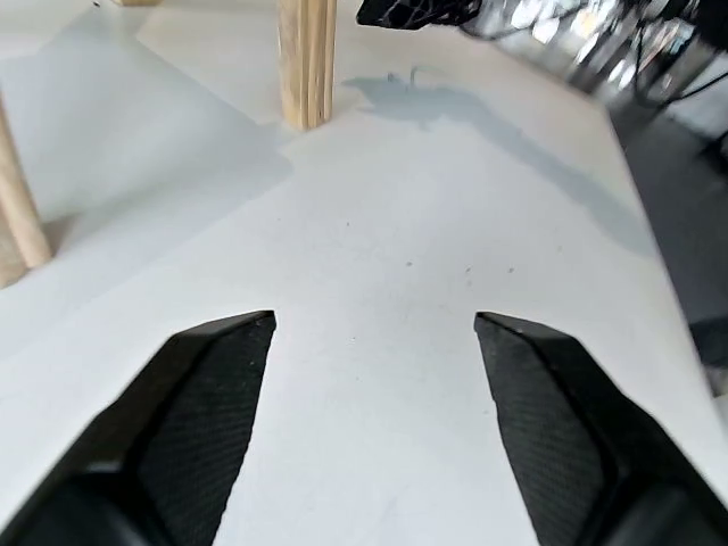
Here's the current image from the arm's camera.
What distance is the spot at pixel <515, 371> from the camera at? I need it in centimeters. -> Its depth is about 7.6 cm.
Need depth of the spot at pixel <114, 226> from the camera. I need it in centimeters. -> It's 15.6 cm away.
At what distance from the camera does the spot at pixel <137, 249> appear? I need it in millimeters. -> Close to 154 mm.
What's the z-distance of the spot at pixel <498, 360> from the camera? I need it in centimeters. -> Maybe 8.6 cm.
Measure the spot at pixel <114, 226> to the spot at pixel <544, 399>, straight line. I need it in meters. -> Straight line: 0.182 m.
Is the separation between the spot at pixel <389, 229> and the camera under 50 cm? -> Yes
